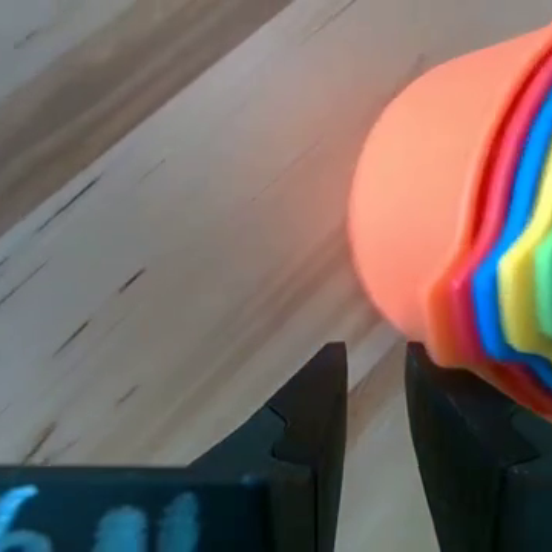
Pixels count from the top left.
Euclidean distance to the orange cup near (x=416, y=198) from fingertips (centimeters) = 3.8
